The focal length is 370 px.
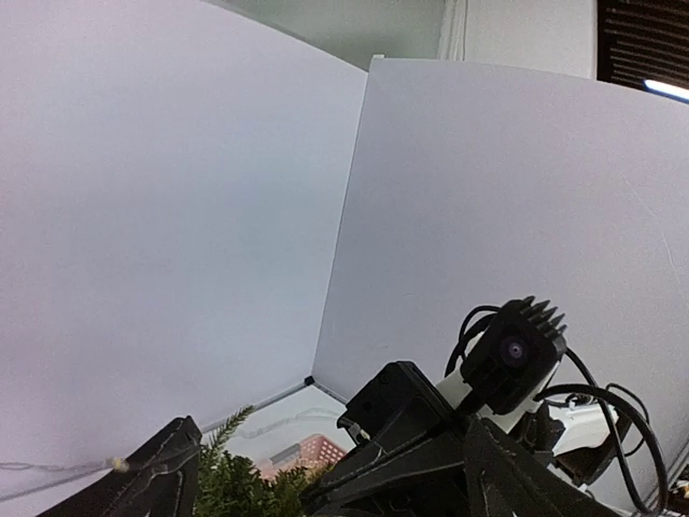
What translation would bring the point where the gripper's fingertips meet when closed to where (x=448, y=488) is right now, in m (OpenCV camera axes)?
(0.060, 0.071, 0.066)

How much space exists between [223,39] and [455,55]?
3.188 feet

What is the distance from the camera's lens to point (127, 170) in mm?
517

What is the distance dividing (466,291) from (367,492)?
74.3 centimetres

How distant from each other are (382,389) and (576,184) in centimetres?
67.6

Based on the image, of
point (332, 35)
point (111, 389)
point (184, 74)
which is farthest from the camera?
point (332, 35)

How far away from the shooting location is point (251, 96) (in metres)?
0.659

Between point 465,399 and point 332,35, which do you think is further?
point 332,35

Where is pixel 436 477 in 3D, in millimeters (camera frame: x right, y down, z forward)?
(47, 103, 141)

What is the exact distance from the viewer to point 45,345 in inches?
18.29

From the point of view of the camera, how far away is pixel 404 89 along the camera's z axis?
0.845m

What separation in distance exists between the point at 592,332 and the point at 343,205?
0.697 metres

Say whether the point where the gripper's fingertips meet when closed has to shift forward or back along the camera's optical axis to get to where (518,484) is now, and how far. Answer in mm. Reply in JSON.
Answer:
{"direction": "back", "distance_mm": 32}

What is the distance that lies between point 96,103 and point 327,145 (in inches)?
21.74

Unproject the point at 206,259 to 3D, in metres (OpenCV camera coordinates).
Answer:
(-0.253, 0.013, 0.695)

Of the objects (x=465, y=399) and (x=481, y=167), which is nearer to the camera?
(x=465, y=399)

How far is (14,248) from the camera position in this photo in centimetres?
39.7

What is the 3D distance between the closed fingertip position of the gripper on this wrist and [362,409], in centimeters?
12.5

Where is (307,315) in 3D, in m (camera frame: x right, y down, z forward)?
(-0.076, 0.175, 1.011)

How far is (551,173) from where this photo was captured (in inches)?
26.16

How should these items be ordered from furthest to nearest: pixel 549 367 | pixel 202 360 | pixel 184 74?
pixel 202 360 → pixel 184 74 → pixel 549 367

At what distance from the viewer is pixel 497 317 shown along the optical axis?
153 mm

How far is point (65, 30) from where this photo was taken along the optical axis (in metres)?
0.359

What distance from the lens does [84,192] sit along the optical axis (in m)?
0.469

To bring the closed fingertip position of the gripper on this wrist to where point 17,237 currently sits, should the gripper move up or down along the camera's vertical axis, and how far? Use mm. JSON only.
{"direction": "up", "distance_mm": 74}

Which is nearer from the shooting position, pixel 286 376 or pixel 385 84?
pixel 385 84

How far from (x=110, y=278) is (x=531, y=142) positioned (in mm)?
858
